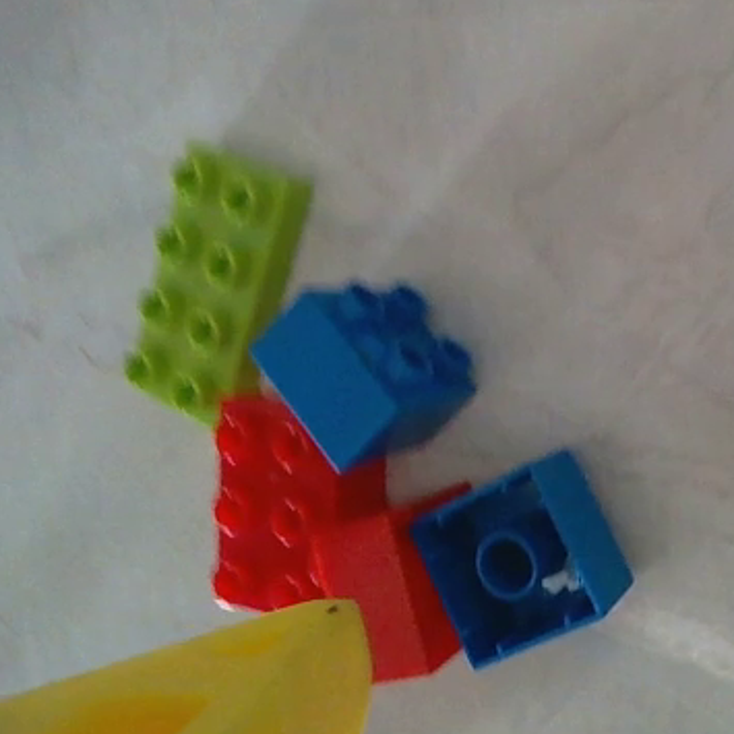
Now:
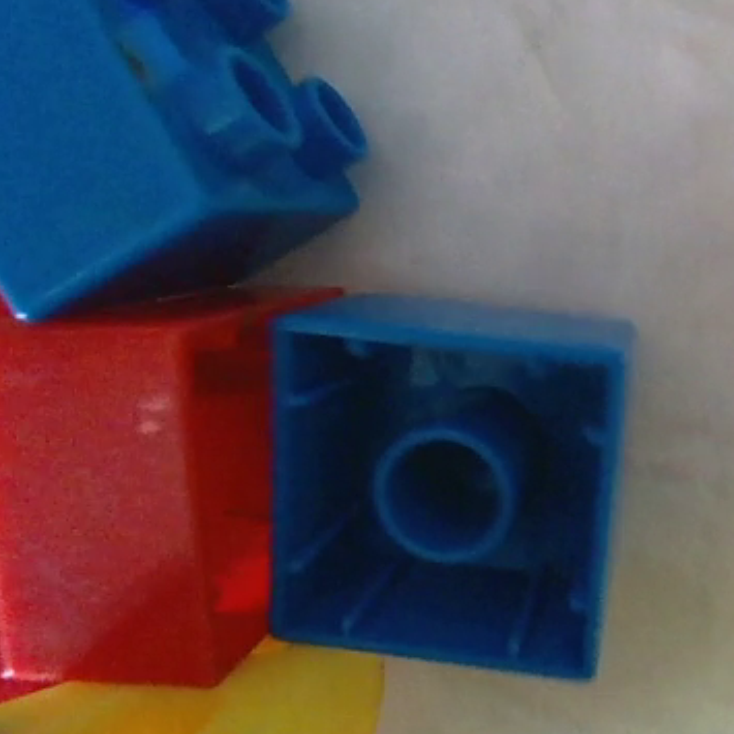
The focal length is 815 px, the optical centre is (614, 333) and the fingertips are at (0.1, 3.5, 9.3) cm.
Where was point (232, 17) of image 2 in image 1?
[400, 320]
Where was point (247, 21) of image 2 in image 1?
[406, 320]
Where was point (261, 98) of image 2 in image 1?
[413, 358]
